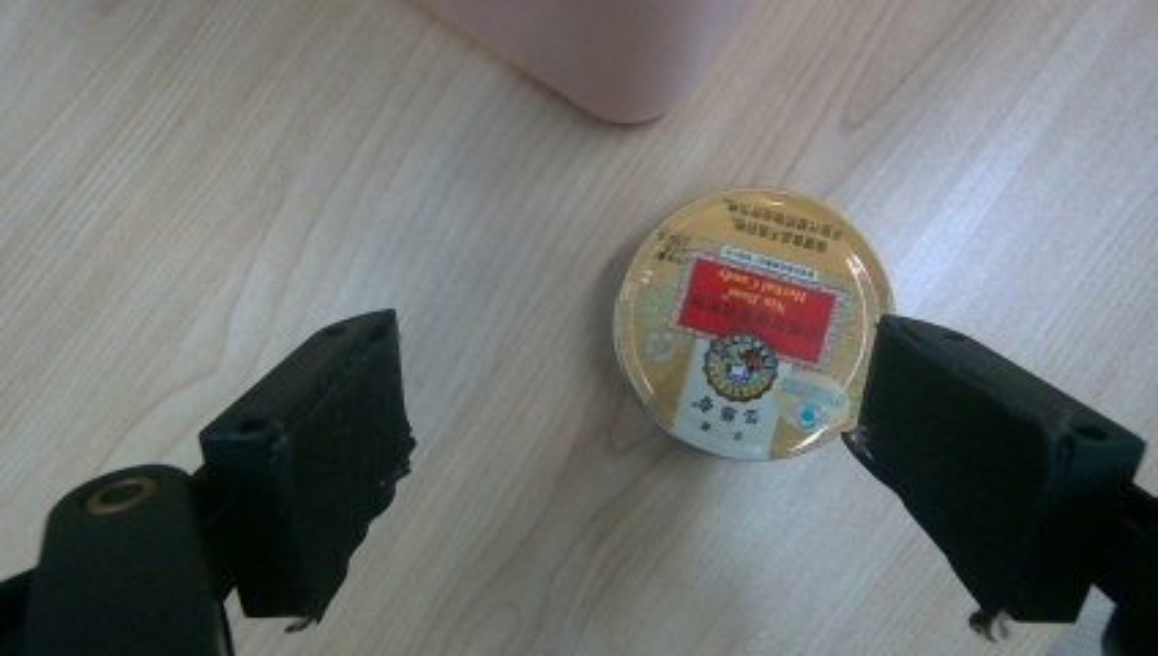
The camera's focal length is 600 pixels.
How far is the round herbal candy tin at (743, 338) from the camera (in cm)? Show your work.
True size ≈ 6.8 cm
Endpoints: (706, 450), (791, 196)
Size in pixels = sqrt((791 - 706)^2 + (450 - 196)^2) = 268 px
Distance = focal length * true size / size in pixels = 600 * 6.8 / 268 = 15.2 cm
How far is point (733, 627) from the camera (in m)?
0.169
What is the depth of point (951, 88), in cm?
17.2
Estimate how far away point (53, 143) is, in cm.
19.9
